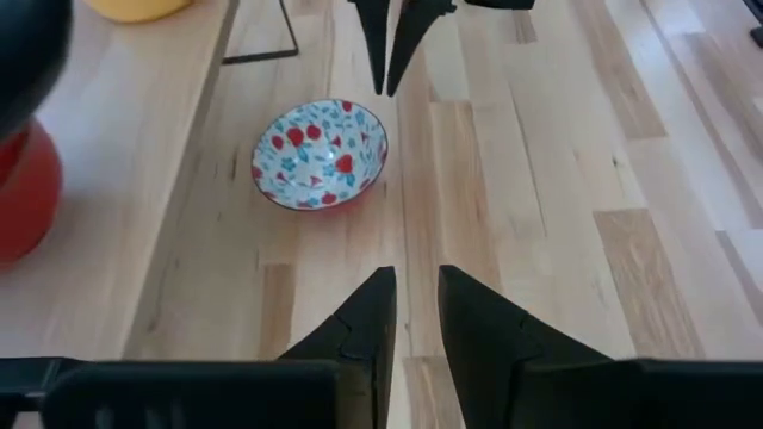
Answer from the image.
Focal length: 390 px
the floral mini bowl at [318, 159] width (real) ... 12.1 cm.
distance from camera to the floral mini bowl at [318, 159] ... 38.5 cm.
